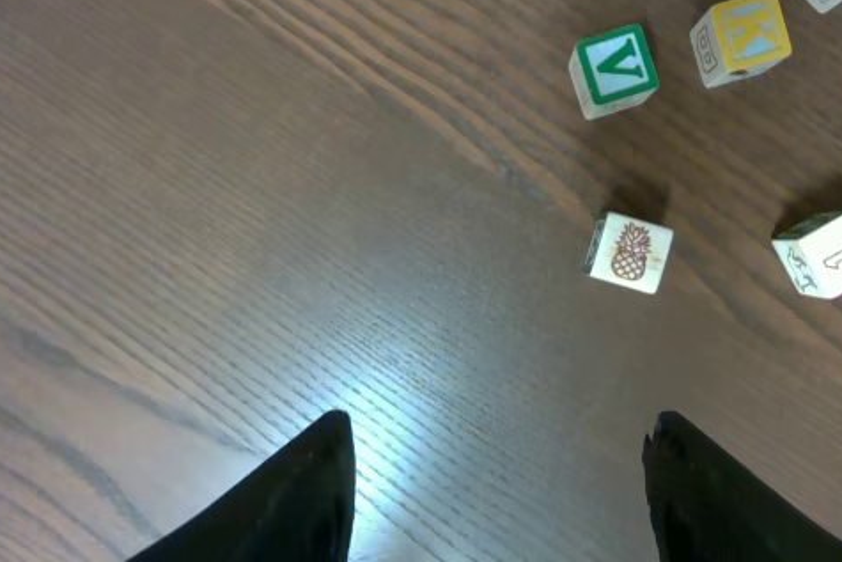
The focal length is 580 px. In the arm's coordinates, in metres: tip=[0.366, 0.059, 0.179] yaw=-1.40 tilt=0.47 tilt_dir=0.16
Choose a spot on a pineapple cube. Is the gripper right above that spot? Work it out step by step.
Pineapple cube: at (633, 250)
Spot straight below the gripper: (491, 319)
Error right in the picture ≈ 0.062 m
Error up in the picture ≈ 0.035 m
Picture right, in the arm's axes = (cos(yaw), sin(yaw)) = (cos(-1.40), sin(-1.40)) = (0.170, -0.985)
Picture up, in the arm's axes = (-sin(yaw), cos(yaw)) = (0.985, 0.170)
Move = error right × picture right + error up × picture up = 0.062 × (0.170, -0.985) + 0.035 × (0.985, 0.170) = (0.045, -0.055) m
Target = tip + move = (0.366, 0.059) + (0.045, -0.055) = (0.411, 0.004) m
Distance to move = √(0.045² + (-0.055)²) = 0.071 m
Lined up (within 0.02 m)? 0.071 ≥ 0.02, so no
